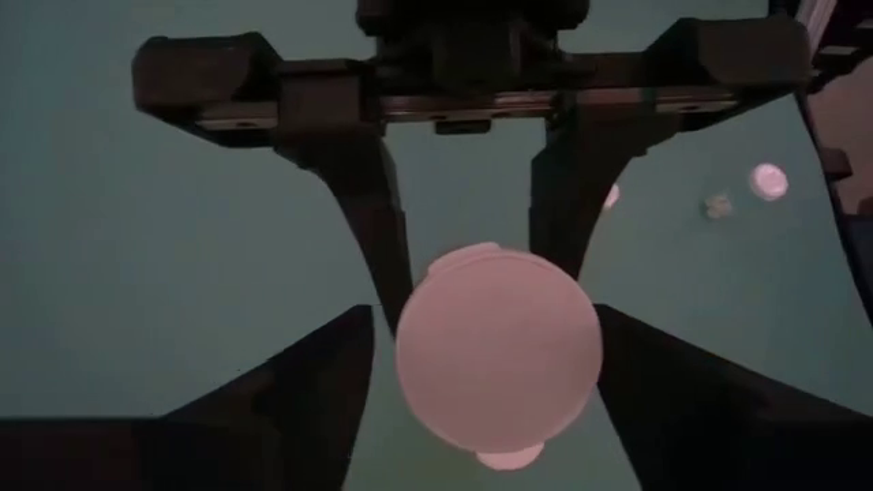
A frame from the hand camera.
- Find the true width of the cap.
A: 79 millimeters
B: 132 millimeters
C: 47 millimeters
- C: 47 millimeters
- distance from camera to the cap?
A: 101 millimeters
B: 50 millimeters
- A: 101 millimeters
